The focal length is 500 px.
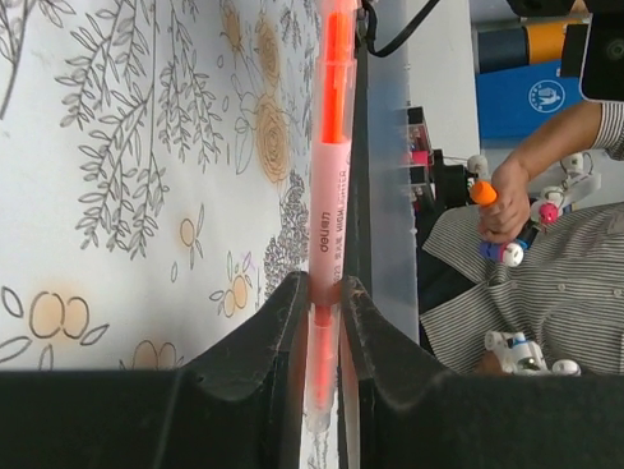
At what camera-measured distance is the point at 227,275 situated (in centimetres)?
18.3

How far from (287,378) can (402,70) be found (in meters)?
0.817

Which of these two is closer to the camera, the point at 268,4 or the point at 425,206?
the point at 268,4

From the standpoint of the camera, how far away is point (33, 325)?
10.2 cm

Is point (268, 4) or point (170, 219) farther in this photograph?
point (268, 4)

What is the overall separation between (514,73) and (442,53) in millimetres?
402

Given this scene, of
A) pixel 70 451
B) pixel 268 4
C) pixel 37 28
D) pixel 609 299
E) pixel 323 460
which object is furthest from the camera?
pixel 609 299

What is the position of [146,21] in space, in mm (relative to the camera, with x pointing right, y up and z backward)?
(-48, 61, -143)

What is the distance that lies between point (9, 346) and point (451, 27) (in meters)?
2.493

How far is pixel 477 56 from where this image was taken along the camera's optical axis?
2419 millimetres

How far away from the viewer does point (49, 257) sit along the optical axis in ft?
0.349

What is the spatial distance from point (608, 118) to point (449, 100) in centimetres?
158.1

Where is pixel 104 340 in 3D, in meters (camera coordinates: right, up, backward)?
(-0.050, -0.025, -0.121)

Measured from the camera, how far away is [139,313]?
134 millimetres

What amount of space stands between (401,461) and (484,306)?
0.904m

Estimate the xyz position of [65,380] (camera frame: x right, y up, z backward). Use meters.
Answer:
(-0.017, -0.010, -0.034)

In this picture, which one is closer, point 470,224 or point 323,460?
point 323,460

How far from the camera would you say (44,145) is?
0.107 meters

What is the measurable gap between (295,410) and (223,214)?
0.310 ft

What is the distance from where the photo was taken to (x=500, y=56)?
2389mm

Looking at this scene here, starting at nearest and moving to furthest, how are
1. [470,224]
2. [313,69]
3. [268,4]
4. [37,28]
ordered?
[37,28] < [268,4] < [313,69] < [470,224]

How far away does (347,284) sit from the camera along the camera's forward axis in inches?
5.29

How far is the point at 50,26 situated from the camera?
0.360ft
